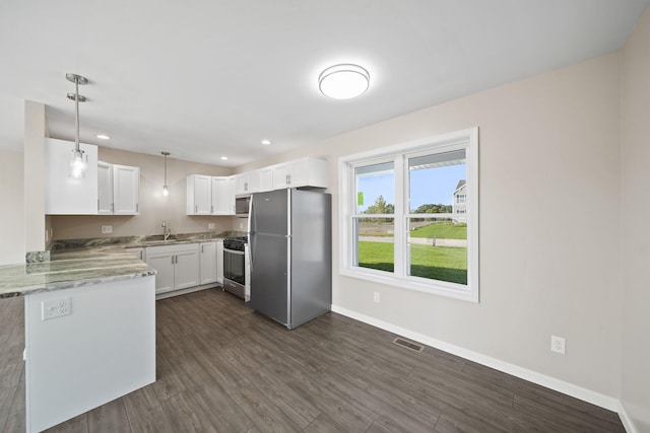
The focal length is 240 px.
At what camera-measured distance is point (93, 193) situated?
2.71 m

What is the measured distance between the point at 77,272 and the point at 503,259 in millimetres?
3567

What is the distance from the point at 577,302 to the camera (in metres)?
1.82

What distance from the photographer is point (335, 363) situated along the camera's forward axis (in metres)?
2.29

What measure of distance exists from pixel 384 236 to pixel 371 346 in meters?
1.29

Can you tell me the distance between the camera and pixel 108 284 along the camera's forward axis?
5.98 ft

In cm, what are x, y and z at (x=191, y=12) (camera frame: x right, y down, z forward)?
(-74, -113, 134)

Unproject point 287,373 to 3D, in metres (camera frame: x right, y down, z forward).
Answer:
(-0.33, 1.40, 2.14)

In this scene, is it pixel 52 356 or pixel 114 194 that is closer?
pixel 52 356

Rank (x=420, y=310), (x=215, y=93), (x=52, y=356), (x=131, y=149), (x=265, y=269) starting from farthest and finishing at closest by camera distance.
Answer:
(x=131, y=149)
(x=265, y=269)
(x=420, y=310)
(x=215, y=93)
(x=52, y=356)

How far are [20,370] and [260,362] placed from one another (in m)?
2.09

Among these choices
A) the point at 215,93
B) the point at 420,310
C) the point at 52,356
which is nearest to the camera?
the point at 52,356

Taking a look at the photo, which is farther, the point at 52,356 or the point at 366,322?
the point at 366,322

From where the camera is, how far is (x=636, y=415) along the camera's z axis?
58.3 inches

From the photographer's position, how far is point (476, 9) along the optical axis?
1.34 metres

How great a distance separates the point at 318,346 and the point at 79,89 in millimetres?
3313

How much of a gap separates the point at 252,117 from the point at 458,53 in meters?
2.07

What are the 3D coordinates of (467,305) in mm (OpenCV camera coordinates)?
(1380, 864, 2326)

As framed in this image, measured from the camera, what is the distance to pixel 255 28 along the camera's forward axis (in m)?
1.46

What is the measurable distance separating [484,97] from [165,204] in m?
5.22

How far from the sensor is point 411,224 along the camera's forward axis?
2885 millimetres

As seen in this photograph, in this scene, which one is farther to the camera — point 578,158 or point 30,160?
point 30,160

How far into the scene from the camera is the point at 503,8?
1336 mm
